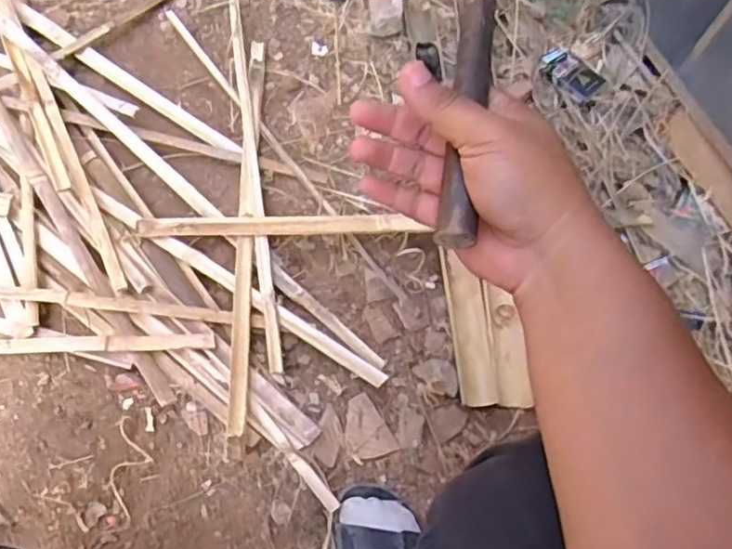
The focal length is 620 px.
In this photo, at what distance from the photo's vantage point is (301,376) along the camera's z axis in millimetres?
836

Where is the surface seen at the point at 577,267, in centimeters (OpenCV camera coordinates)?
(10.1, -0.3, 30.8)

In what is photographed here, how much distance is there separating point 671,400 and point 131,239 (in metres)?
0.76

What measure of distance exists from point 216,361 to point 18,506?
29.4 centimetres

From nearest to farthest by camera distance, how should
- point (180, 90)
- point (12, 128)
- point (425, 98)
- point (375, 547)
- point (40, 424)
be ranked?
point (425, 98)
point (375, 547)
point (40, 424)
point (12, 128)
point (180, 90)

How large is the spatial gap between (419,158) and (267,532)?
530 millimetres

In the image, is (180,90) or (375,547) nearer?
(375,547)

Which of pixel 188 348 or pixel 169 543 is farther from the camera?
pixel 188 348

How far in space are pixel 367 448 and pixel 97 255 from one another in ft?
1.47

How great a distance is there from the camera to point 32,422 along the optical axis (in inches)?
30.02

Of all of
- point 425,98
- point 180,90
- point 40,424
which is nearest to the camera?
point 425,98

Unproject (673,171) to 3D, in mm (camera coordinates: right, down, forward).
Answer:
(502, -168, 1069)

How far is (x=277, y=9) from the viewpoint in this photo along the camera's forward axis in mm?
1218

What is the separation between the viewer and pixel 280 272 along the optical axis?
876 millimetres

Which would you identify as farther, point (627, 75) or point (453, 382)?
point (627, 75)

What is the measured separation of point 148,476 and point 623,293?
63.7cm

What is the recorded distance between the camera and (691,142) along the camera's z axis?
105.4 cm

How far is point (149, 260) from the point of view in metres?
0.86

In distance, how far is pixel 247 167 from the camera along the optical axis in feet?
3.11

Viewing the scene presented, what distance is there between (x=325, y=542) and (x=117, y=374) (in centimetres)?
34.5

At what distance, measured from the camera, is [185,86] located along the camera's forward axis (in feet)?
3.60

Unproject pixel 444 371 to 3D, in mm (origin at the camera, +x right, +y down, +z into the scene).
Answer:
(105, 134, 857)

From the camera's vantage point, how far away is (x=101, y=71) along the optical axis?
3.446 feet
